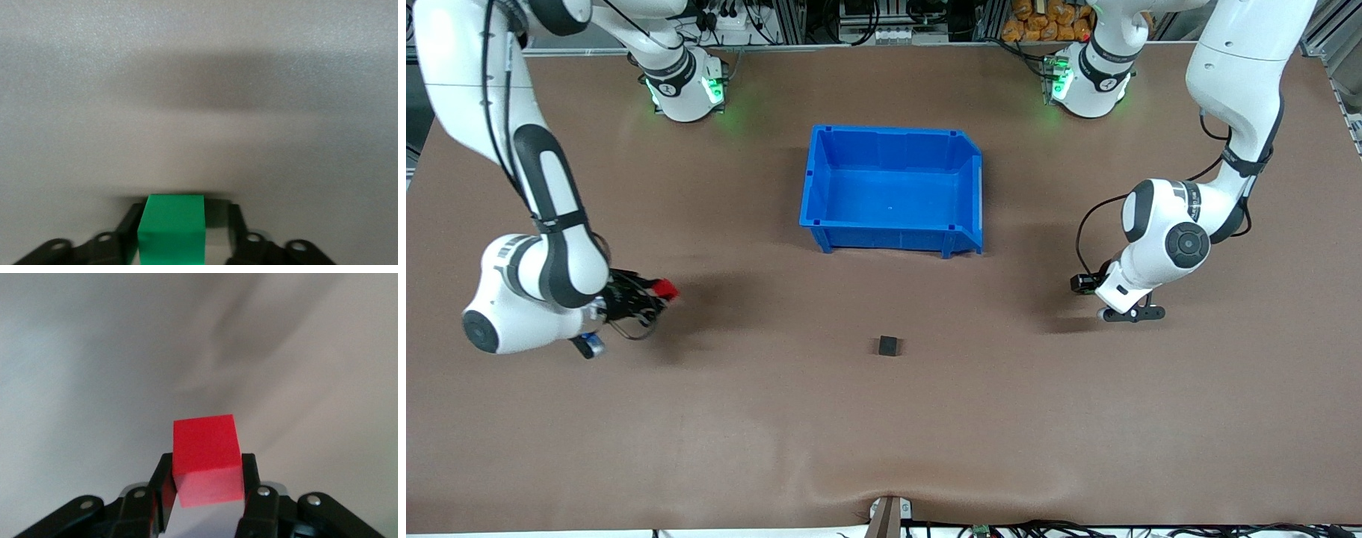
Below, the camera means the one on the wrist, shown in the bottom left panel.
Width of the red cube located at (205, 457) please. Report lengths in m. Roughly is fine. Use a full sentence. The span of the red cube located at (205, 457) from edge to edge is 0.03 m.
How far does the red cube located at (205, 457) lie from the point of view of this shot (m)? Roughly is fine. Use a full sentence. The distance from the camera to the red cube located at (205, 457) is 0.15 m.
